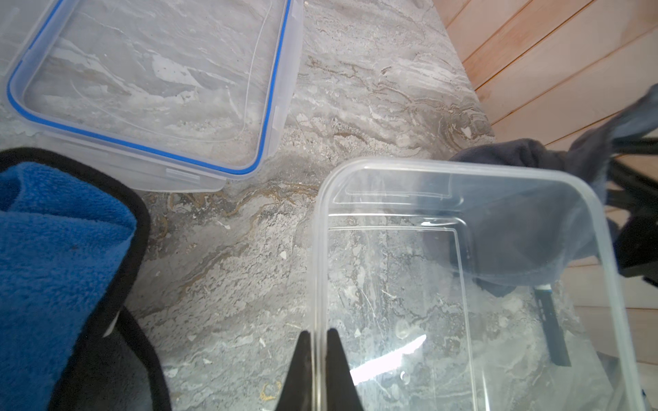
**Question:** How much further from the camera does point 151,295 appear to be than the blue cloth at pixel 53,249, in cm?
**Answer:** 4.5 centimetres

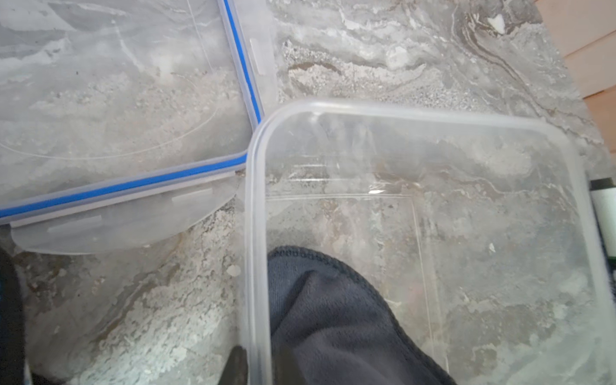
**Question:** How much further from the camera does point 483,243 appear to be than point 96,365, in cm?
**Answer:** 11.8 centimetres

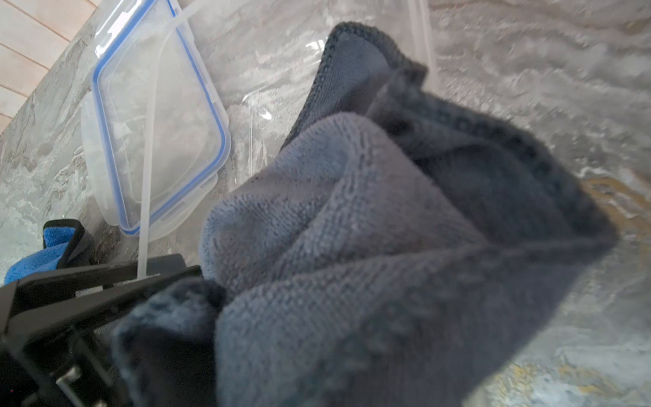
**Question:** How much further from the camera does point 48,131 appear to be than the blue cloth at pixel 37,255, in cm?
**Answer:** 14.1 centimetres

